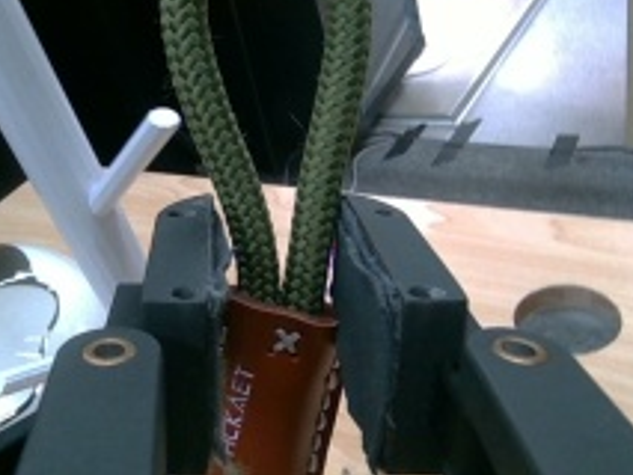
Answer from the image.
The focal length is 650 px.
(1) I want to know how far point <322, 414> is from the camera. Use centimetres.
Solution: Approximately 9.8cm.
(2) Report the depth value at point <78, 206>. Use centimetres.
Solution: About 17.7cm.
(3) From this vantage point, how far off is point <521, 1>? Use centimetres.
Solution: Looks like 225.3cm.
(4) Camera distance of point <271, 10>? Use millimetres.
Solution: Close to 1388mm.
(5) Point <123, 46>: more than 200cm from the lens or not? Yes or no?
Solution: No.
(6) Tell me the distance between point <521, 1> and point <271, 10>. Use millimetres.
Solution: Just about 1201mm.
